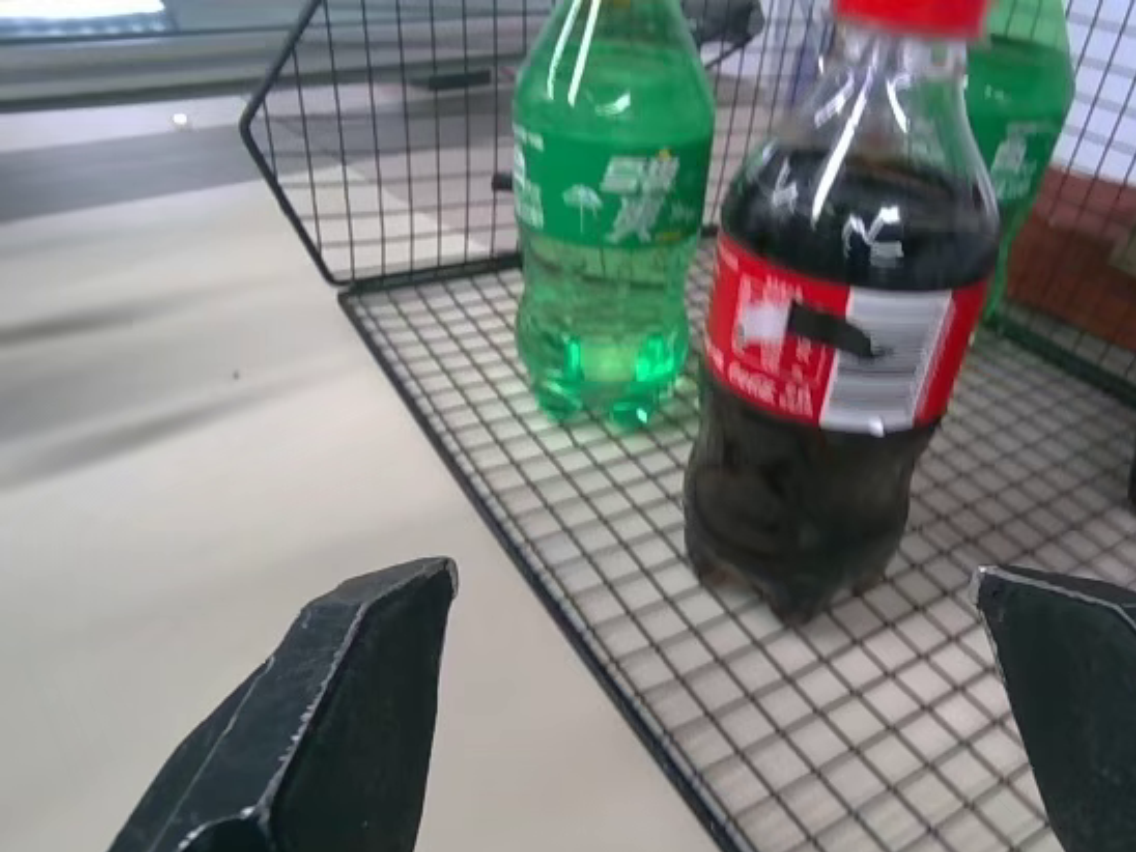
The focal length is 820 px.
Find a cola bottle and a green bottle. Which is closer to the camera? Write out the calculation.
Cola bottle: at (859, 239), depth ≈ 17.1 cm
Green bottle: at (614, 102), depth ≈ 23.5 cm
Comparison: 17.1 < 23.5
Closer: cola bottle
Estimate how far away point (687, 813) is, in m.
0.194
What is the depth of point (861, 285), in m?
0.174
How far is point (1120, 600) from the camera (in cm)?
8.0
